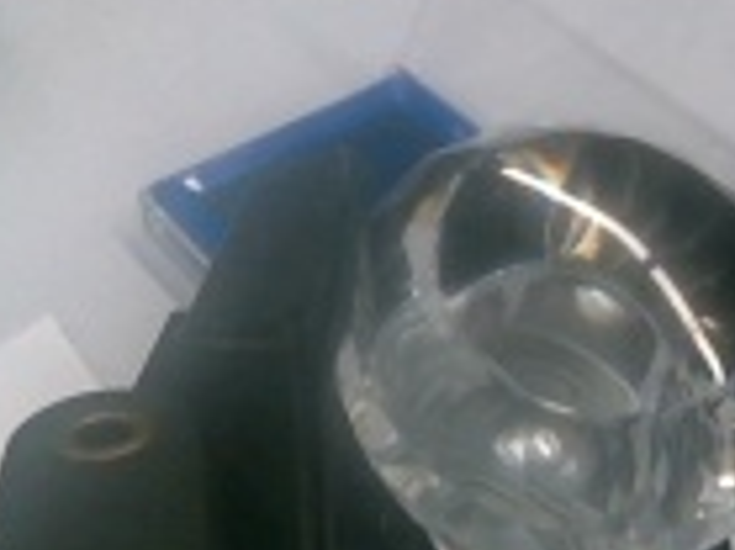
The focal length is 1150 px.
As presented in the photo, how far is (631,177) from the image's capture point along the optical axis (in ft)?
0.298

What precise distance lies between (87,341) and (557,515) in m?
0.210

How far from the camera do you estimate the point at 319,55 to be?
1.170ft

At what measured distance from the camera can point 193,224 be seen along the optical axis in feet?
0.930

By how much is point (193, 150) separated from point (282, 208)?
23.1 cm

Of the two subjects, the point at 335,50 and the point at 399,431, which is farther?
the point at 335,50

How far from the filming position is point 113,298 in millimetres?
286

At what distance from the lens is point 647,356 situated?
8.6 cm

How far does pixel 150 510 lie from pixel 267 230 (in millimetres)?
33

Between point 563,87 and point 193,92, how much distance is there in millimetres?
112

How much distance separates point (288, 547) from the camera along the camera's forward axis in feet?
0.273

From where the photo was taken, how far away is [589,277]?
0.291 feet

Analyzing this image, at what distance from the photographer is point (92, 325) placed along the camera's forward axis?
0.919ft

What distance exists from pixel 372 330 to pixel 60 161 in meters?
0.247

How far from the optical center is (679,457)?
8.3 centimetres

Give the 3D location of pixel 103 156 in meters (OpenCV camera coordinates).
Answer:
(-0.072, -0.033, 0.320)

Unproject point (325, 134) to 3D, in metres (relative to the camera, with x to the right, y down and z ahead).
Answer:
(-0.011, -0.038, 0.309)

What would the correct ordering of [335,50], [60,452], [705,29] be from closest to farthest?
[60,452] < [705,29] < [335,50]

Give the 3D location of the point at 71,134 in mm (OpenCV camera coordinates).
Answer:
(-82, -39, 326)

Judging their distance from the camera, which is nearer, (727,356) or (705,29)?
(727,356)

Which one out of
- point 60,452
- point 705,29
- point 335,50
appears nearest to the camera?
point 60,452

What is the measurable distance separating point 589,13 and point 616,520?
0.223 meters
